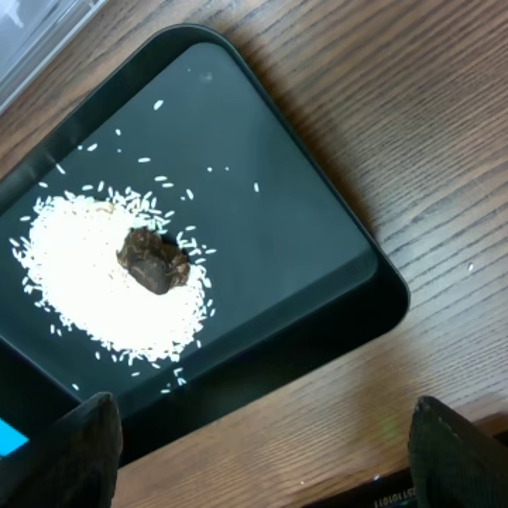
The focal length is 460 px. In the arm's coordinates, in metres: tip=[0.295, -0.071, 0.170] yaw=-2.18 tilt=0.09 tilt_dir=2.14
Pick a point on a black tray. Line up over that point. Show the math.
Black tray: at (309, 294)
Going straight down, the gripper lands at: (276, 157)
Offset right in the image ≈ 0.022 m
Offset up in the image ≈ -0.089 m
Image right, in the arm's axes = (cos(yaw), sin(yaw)) = (cos(-2.18), sin(-2.18)) = (-0.572, -0.820)
Image up, in the arm's axes = (-sin(yaw), cos(yaw)) = (0.820, -0.572)
Move = offset right × image right + offset up × image up = 0.022 × (-0.572, -0.820) + (-0.089) × (0.820, -0.572) = (-0.086, 0.033) m
New position = tip + move = (0.295, -0.071) + (-0.086, 0.033) = (0.209, -0.038) m
Distance to move = √((-0.086)² + 0.033²) = 0.092 m
Lined up to begin with (within 0.02 m)? 0.092 ≥ 0.02, so no
